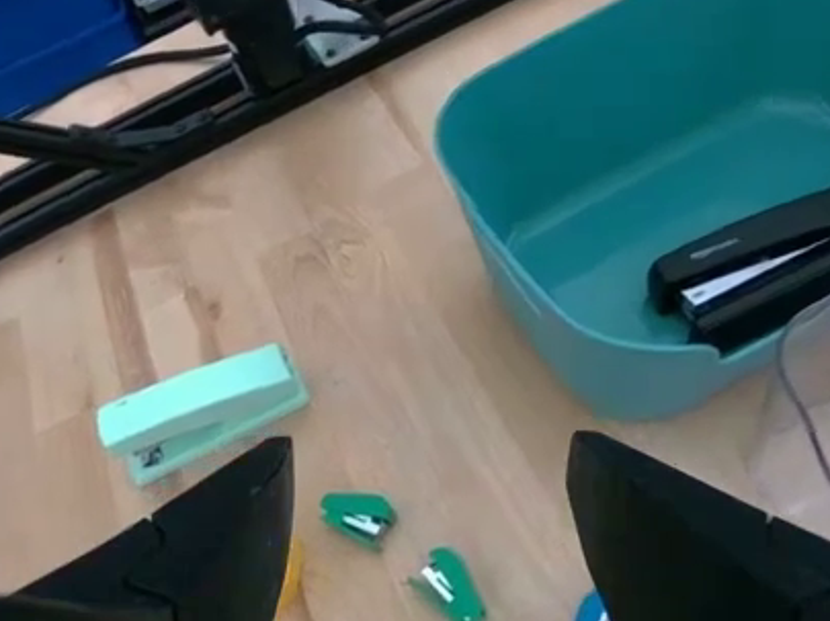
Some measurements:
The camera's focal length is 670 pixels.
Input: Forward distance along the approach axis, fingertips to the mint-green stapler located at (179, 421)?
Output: About 9.6 inches.
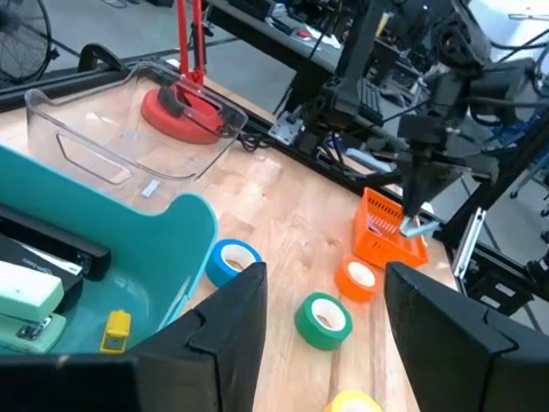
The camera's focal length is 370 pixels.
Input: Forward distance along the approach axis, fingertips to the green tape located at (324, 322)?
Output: About 9.6 inches.
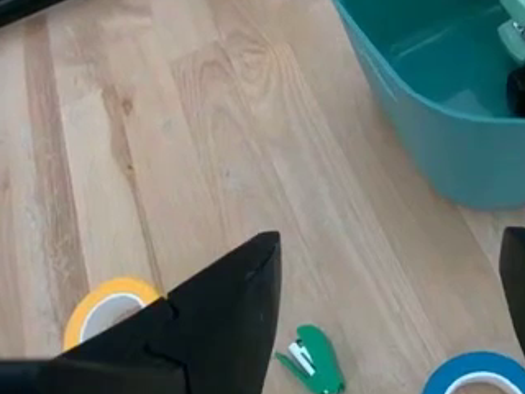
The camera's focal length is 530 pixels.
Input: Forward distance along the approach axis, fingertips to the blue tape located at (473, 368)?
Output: About 4.5 inches.
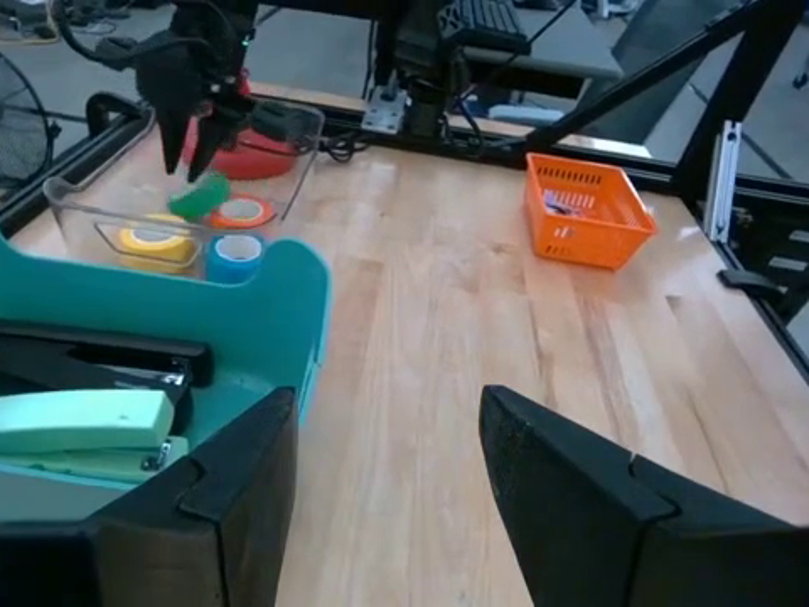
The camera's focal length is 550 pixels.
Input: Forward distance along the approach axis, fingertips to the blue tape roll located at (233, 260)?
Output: About 13.9 inches.
